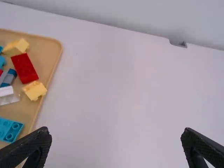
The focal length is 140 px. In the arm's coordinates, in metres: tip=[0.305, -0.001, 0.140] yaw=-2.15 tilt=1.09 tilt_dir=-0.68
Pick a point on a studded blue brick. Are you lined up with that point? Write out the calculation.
Studded blue brick: pixel (10, 130)
Where the gripper would land if it went straight down: (96, 164)
Gap right in the picture ≈ -0.143 m
Gap up in the picture ≈ 0.041 m
Picture right, in the arm's axes = (cos(yaw), sin(yaw)) = (cos(-2.15), sin(-2.15)) = (-0.547, -0.837)
Picture up, in the arm's axes = (-sin(yaw), cos(yaw)) = (0.837, -0.547)
Move = gap right × picture right + gap up × picture up = -0.143 × (-0.547, -0.837) + 0.041 × (0.837, -0.547) = (0.113, 0.097) m
New position = tip + move = (0.305, -0.001) + (0.113, 0.097) = (0.418, 0.096) m
Length of the move = √(0.113² + 0.097²) = 0.149 m
Lined up (within 0.02 m)? 0.149 ≥ 0.02, so no
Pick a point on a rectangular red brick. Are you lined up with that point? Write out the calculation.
Rectangular red brick: pixel (24, 68)
Where the gripper would land if it went straight down: (96, 164)
Gap right in the picture ≈ -0.164 m
Gap up in the picture ≈ 0.164 m
Picture right, in the arm's axes = (cos(yaw), sin(yaw)) = (cos(-2.15), sin(-2.15)) = (-0.547, -0.837)
Picture up, in the arm's axes = (-sin(yaw), cos(yaw)) = (0.837, -0.547)
Move = gap right × picture right + gap up × picture up = -0.164 × (-0.547, -0.837) + 0.164 × (0.837, -0.547) = (0.227, 0.048) m
New position = tip + move = (0.305, -0.001) + (0.227, 0.048) = (0.532, 0.047) m
Length of the move = √(0.227² + 0.048²) = 0.232 m
Lined up (within 0.02 m)? 0.232 ≥ 0.02, so no
